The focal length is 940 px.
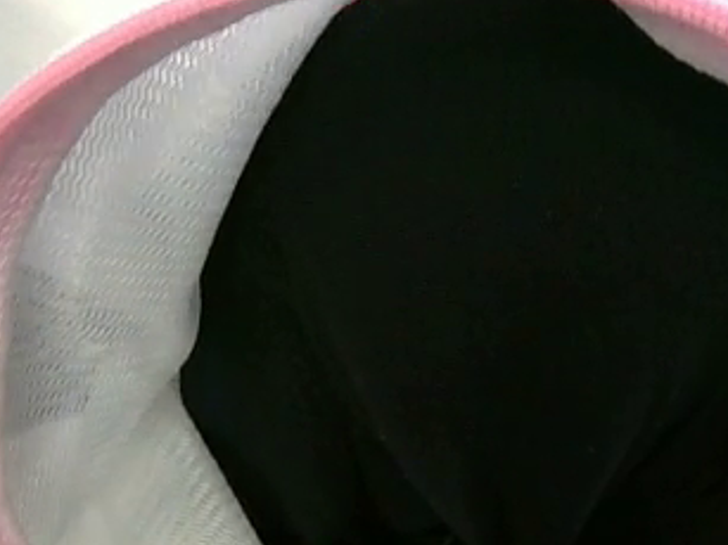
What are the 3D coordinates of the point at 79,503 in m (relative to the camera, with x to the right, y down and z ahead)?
(-0.043, 0.035, 0.147)

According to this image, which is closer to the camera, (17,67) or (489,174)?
(489,174)

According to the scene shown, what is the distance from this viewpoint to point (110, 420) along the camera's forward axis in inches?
5.88

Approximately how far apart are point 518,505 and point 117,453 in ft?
0.212

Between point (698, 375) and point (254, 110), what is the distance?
2.97 inches

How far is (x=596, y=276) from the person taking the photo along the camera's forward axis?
0.134 meters

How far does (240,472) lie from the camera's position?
0.509 feet

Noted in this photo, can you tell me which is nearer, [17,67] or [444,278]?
[444,278]

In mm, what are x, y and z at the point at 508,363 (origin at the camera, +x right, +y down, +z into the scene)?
(21, 13, 133)

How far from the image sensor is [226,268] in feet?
0.505

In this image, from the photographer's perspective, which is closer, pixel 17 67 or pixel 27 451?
pixel 27 451

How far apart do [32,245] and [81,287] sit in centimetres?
1.0

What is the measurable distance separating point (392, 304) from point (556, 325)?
0.080 feet

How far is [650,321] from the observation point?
0.132 meters

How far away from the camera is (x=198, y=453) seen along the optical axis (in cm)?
15.7

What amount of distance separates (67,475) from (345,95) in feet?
0.231

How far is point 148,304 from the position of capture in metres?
0.147

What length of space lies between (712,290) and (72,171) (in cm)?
8.9

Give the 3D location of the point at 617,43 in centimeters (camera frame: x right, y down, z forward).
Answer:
(3.8, -3.4, 14.2)

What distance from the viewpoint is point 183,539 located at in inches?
5.99

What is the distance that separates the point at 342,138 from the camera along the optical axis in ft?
0.481
